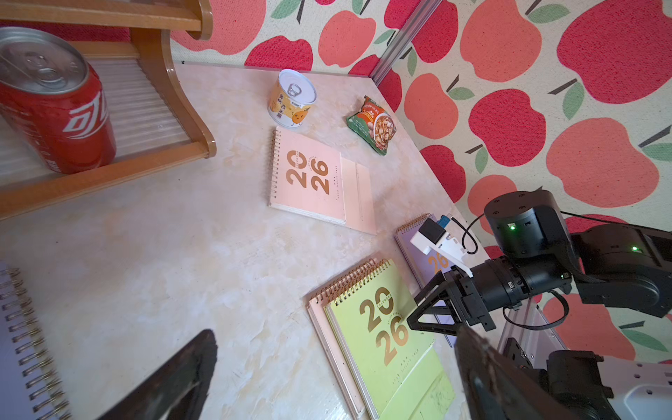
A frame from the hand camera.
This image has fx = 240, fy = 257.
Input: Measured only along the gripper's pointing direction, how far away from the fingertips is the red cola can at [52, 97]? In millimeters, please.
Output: 122 mm
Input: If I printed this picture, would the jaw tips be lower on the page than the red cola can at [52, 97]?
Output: Yes
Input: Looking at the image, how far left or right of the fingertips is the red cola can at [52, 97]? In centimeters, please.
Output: Left by 20.2 cm
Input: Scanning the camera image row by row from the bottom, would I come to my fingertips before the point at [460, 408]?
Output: No
